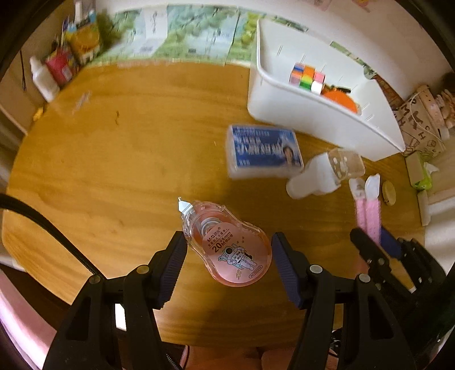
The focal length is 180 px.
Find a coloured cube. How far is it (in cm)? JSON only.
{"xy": [307, 78], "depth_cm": 21.3}
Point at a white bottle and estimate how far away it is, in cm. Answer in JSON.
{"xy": [310, 179], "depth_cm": 20.7}
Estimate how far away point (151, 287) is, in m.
0.067
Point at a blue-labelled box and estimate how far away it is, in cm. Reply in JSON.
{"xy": [264, 152], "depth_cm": 18.7}
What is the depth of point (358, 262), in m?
0.208
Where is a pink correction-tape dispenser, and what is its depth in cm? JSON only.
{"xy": [227, 245], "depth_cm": 11.0}
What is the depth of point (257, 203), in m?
0.206
